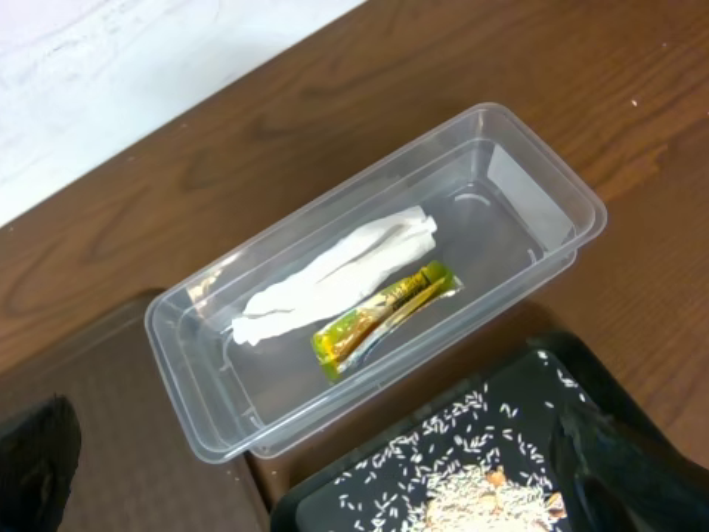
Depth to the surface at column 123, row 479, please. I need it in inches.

16.0in or so.

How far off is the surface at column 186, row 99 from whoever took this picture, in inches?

Estimated at 20.7in.

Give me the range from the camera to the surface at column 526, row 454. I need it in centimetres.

It's about 37.5cm away.

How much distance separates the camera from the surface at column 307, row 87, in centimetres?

I'd say 52.9cm.

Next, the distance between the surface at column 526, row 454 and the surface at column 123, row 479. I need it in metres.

Roughly 0.338m in a straight line.

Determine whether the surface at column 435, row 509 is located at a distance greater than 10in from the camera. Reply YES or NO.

YES

